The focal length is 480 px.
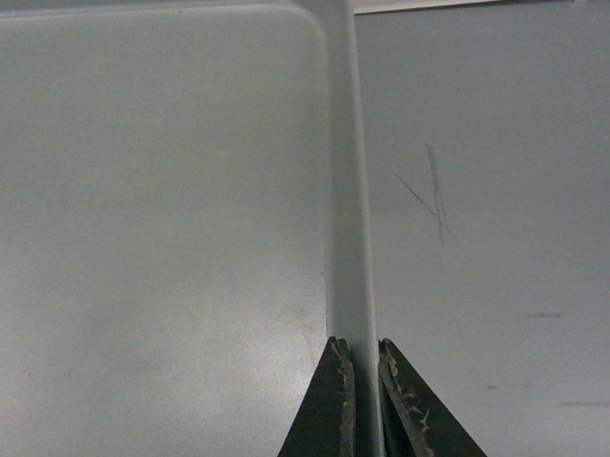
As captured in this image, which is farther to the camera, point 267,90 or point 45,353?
point 267,90

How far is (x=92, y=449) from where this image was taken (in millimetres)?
99

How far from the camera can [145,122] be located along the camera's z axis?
14.1cm

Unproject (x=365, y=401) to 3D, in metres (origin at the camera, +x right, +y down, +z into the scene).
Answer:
(0.011, 0.031, 0.086)

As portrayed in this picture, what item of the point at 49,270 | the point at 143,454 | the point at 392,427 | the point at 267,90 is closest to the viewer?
the point at 392,427

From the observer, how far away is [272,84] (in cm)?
14.5

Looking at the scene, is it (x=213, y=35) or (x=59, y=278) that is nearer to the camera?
(x=59, y=278)

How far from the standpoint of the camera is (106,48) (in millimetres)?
155

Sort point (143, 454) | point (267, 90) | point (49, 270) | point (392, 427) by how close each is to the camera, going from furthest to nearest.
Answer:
1. point (267, 90)
2. point (49, 270)
3. point (143, 454)
4. point (392, 427)

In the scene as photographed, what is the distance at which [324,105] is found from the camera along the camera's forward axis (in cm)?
14.0

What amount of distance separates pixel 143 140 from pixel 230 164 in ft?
0.090

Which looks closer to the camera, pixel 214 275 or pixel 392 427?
pixel 392 427

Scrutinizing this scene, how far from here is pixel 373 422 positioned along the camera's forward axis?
0.087m

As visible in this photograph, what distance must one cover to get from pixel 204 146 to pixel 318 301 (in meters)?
0.057

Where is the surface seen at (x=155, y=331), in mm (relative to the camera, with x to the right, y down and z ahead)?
(-34, 24, 110)

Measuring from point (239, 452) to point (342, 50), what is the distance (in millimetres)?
110

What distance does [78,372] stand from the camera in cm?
10.6

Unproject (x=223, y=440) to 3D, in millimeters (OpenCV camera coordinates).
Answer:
(-17, 45, 99)

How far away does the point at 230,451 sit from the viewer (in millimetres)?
98

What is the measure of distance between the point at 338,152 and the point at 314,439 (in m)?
0.078

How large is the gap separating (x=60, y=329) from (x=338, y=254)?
67 millimetres

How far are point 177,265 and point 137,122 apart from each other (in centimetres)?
4.9

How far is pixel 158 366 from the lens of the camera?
0.348 feet
